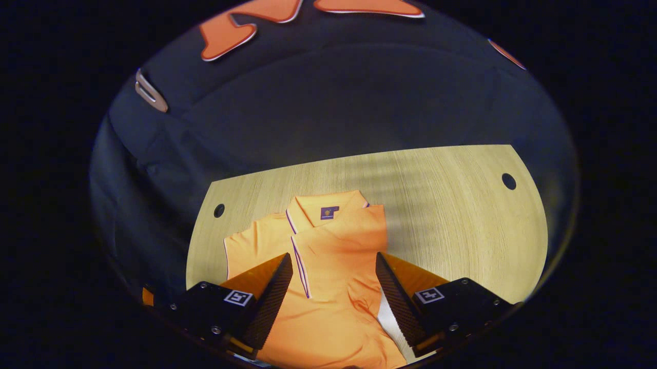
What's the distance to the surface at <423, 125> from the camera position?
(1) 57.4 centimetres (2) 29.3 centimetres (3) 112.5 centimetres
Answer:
2
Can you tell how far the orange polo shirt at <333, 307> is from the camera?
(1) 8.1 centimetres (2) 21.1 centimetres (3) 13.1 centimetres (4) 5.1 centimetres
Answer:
2
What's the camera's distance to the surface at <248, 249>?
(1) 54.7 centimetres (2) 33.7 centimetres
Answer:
2
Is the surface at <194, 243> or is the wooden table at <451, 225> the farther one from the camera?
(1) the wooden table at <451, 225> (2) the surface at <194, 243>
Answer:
2
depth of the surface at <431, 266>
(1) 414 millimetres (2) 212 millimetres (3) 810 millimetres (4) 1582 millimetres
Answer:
2
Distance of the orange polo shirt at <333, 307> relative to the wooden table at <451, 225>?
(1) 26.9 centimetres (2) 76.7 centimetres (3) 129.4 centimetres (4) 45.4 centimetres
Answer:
1
